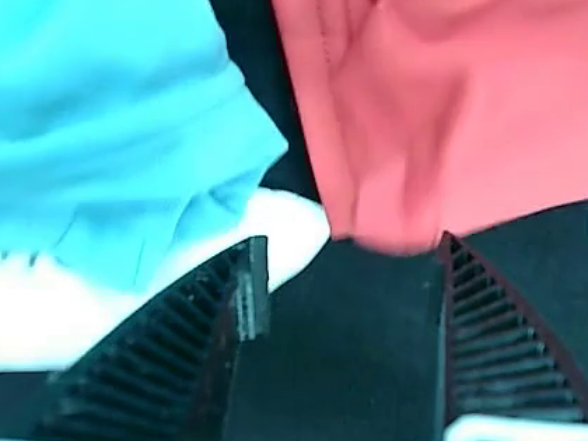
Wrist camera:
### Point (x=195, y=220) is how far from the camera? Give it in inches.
Point (x=195, y=220) sits about 8.1 inches away.

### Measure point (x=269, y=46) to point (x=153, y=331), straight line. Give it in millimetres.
It's about 122 millimetres.

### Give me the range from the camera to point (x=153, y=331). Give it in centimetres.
10.6 centimetres, roughly.

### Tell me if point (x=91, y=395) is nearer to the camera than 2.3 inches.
no

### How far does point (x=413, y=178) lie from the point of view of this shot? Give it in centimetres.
Maybe 20.9 centimetres.

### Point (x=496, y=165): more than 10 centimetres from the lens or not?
yes

